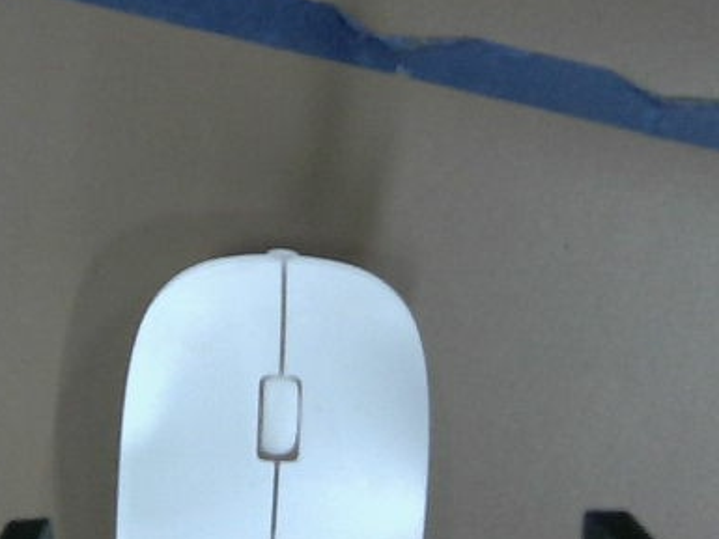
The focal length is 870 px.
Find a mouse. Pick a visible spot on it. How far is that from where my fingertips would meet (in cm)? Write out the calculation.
Where the fingertips would meet: pixel (312, 534), depth ≈ 16.0 cm
Mouse: pixel (275, 426), depth ≈ 15.7 cm
Forward = object depth - fingertip depth = 15.7 - 16.0 = -0.3 cm
Right of the fingertips ≈ -0.7 cm
Down from the fingertips ≈ -2.1 cm
Straight-line distance = sqrt(forward^2 + right^2 + down^2) = sqrt((-0.3)^2 + (-0.7)^2 + (-2.1)^2) = 2.2 cm
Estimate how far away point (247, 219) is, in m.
0.17
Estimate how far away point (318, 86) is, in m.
0.16
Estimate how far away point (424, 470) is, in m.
0.16
